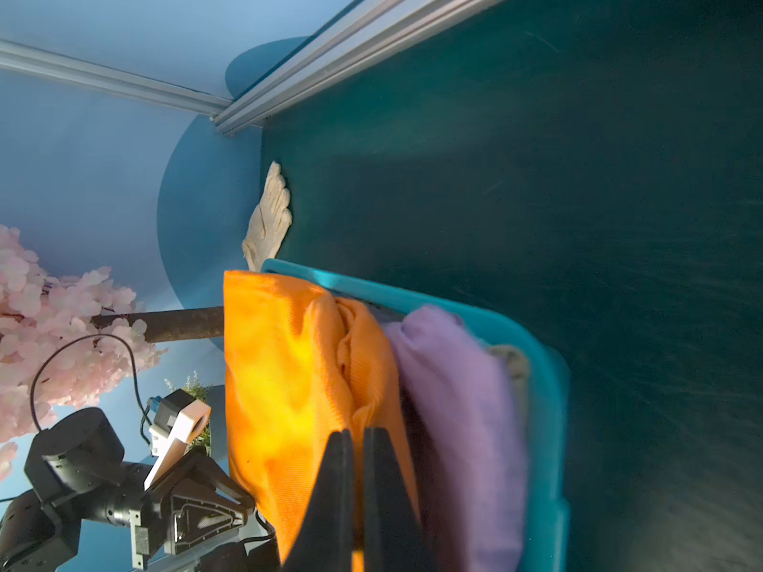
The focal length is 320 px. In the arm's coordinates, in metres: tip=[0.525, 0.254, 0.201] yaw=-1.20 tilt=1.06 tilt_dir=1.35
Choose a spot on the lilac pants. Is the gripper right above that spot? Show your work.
Lilac pants: pixel (457, 395)
Spot straight below the gripper: (459, 420)
Gap right in the image ≈ -0.001 m
Gap up in the image ≈ 0.009 m
Image right, in the arm's axes = (cos(yaw), sin(yaw)) = (cos(-1.20), sin(-1.20)) = (0.362, -0.932)
Image up, in the arm's axes = (-sin(yaw), cos(yaw)) = (0.932, 0.362)
Move = gap right · image right + gap up · image up = -0.001 · (0.362, -0.932) + 0.009 · (0.932, 0.362) = (0.008, 0.004) m
Goal = tip + move = (0.525, 0.254) + (0.008, 0.004) = (0.533, 0.258) m
Length of the move = √(0.008² + 0.004²) = 0.009 m
Lined up (within 0.02 m)? 0.009 < 0.02, so yes
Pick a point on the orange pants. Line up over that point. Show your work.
Orange pants: pixel (282, 385)
Spot straight below the gripper: (459, 420)
Gap right in the image ≈ -0.183 m
Gap up in the image ≈ -0.029 m (measured parallel to the ground, though from here the point appears above the landing spot)
Image right, in the arm's axes = (cos(yaw), sin(yaw)) = (cos(-1.20), sin(-1.20)) = (0.362, -0.932)
Image up, in the arm's axes = (-sin(yaw), cos(yaw)) = (0.932, 0.362)
Move = gap right · image right + gap up · image up = -0.183 · (0.362, -0.932) + (-0.029) · (0.932, 0.362) = (-0.093, 0.160) m
Goal = tip + move = (0.525, 0.254) + (-0.093, 0.160) = (0.432, 0.414) m
Length of the move = √((-0.093)² + 0.160²) = 0.185 m
Lined up before the move (within 0.02 m)? 0.185 ≥ 0.02, so no
